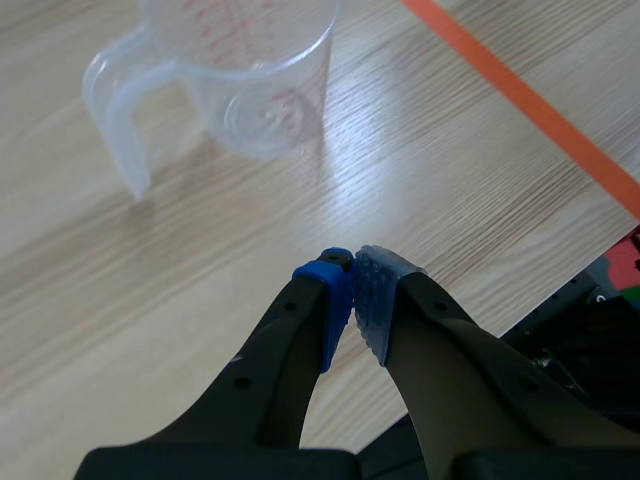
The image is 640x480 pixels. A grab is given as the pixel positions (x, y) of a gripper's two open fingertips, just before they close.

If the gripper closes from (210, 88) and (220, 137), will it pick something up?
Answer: Yes

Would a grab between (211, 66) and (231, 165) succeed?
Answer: Yes

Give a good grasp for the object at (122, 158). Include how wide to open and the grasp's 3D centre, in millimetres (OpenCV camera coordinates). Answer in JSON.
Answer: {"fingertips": [[191, 134], [198, 90]], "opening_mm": 27, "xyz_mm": [-63, -67, 194]}

